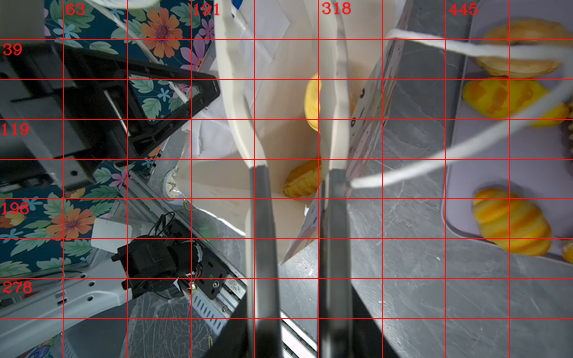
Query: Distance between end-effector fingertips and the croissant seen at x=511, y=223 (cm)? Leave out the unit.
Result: 31.6
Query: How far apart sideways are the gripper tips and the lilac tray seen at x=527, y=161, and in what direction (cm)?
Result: right 34.3
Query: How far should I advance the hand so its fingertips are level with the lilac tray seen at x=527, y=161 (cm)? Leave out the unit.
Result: 21.0
